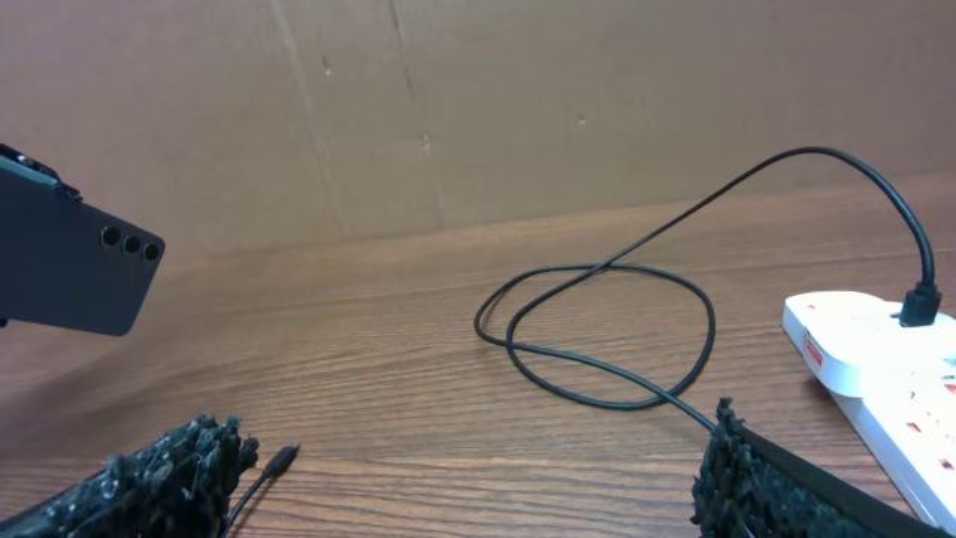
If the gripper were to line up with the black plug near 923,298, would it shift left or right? right
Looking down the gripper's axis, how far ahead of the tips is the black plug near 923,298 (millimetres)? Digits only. 166
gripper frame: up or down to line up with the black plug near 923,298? down
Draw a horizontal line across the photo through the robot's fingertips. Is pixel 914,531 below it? yes
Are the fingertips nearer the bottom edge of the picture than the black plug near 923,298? yes
